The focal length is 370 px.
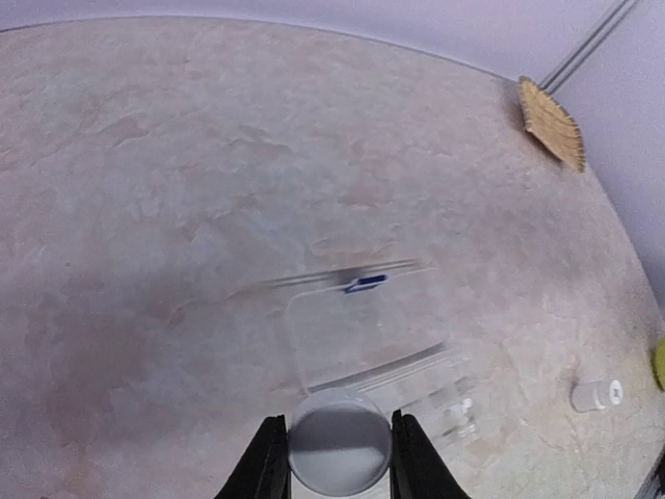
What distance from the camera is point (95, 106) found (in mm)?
251

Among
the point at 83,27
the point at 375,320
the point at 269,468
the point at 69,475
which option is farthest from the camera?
the point at 83,27

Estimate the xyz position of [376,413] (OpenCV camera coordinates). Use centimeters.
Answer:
(1.1, 4.2, 8.9)

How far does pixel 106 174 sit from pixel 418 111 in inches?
13.51

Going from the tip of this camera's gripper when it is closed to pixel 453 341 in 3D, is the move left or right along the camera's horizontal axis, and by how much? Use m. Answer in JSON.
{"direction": "right", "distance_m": 0.095}

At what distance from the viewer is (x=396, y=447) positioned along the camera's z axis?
0.085m

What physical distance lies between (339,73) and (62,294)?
14.02 inches

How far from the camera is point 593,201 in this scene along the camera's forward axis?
53.0cm

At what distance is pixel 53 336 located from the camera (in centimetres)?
17.1

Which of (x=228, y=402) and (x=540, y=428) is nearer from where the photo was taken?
(x=228, y=402)

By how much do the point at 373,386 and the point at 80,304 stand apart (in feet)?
0.646

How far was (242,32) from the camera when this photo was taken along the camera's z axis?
36.8 cm

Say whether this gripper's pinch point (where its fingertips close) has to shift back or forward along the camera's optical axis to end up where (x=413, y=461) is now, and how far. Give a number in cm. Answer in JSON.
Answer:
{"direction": "back", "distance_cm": 2.5}

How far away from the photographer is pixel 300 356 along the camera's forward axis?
0.228 m

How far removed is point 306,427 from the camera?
85 mm

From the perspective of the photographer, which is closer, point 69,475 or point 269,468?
point 269,468

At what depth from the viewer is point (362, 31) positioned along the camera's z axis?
0.494 meters

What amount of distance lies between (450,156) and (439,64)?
22.1 centimetres

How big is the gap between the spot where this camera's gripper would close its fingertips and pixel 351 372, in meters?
0.144

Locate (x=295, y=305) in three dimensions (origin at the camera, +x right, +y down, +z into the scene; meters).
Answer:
(-0.025, 0.037, 0.243)

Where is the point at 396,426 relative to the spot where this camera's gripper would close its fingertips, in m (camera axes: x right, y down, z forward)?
(0.015, -0.006, -0.009)

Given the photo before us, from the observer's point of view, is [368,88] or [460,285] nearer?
[460,285]

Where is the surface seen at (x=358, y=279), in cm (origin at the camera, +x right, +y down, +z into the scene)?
(1.9, 2.1, 27.0)

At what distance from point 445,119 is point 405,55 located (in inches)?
5.29

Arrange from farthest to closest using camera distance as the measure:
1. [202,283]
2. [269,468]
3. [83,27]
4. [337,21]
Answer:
[337,21] > [83,27] > [202,283] > [269,468]

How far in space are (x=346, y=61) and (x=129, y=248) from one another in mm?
336

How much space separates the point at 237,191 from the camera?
0.267 m
